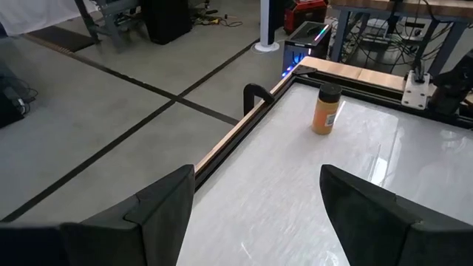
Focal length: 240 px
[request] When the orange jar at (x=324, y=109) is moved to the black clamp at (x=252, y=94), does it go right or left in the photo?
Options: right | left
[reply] left
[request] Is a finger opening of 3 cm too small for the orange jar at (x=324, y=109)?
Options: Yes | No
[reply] Yes
